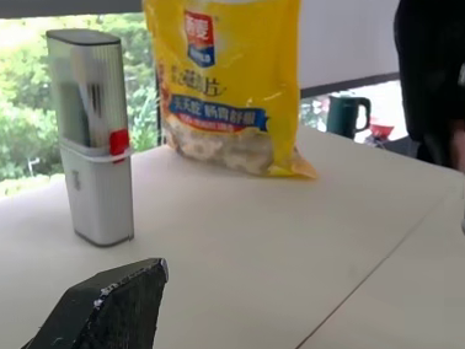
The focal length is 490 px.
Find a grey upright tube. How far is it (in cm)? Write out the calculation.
Pixel: (94, 137)
Edges: (82, 29), (104, 246)
Apparent span = sqrt((104 - 82)^2 + (246 - 29)^2) = 218 px
True span ≈ 19.8 cm
Depth = focal length * true span / apparent span = 490 * 19.8 / 218 = 44.5 cm
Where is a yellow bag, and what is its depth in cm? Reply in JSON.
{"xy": [223, 55], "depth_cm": 57.4}
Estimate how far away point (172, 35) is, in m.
0.602
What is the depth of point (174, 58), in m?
0.611
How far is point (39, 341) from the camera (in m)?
0.067
